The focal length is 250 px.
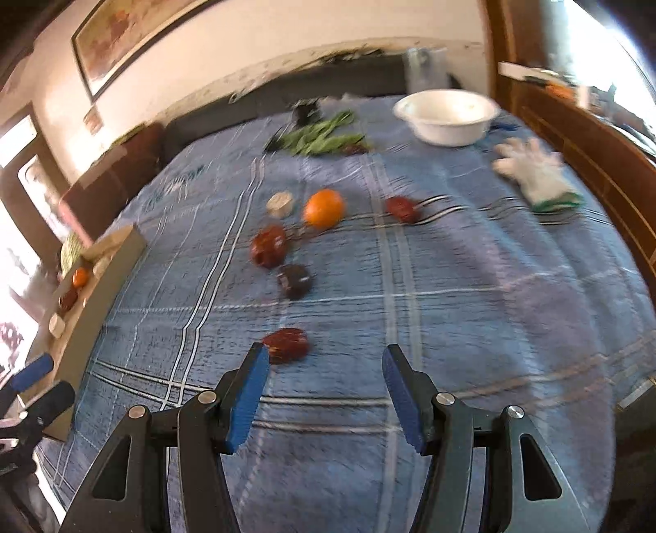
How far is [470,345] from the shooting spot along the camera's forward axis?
0.127 m

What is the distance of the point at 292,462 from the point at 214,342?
10.3 cm

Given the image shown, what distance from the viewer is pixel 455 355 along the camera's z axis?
0.126m

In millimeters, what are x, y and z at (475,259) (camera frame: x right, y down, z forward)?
(111, -17, 161)

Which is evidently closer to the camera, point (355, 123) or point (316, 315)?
point (316, 315)

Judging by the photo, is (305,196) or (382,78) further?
(382,78)

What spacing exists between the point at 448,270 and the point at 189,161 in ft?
2.072

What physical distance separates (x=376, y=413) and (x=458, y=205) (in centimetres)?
16.9

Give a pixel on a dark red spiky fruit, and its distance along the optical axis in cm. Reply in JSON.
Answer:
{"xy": [286, 345], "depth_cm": 14.4}

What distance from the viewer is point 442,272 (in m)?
0.164

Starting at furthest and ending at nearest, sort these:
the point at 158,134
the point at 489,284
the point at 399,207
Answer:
the point at 158,134, the point at 399,207, the point at 489,284

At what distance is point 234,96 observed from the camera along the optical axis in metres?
1.072

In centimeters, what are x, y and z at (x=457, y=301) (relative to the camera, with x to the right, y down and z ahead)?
(8.7, 1.2, 14.8)

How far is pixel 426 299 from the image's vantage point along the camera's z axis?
6.09 inches

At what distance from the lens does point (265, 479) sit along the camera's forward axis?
0.338 feet

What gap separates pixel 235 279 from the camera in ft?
0.678

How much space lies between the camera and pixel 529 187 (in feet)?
0.594

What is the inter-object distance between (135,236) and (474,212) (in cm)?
39.4
